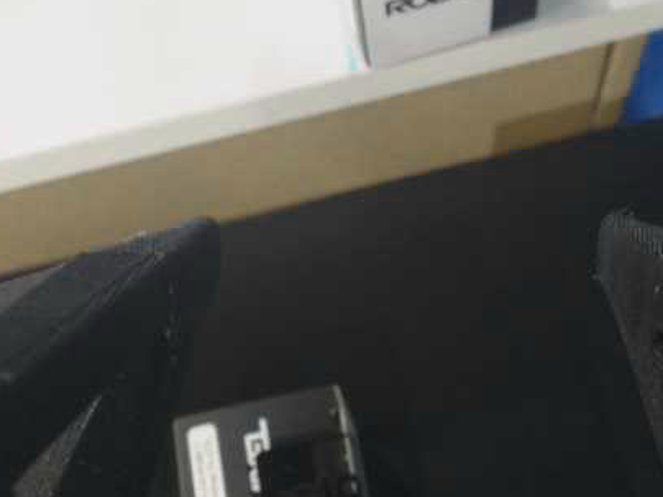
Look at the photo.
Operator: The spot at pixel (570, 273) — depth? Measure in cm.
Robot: 36 cm
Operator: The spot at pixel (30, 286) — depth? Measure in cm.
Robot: 12 cm
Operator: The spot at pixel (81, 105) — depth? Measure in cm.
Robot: 29 cm
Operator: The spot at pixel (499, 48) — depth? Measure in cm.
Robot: 29 cm
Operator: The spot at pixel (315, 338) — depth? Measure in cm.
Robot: 36 cm
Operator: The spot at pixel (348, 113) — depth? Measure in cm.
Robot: 34 cm
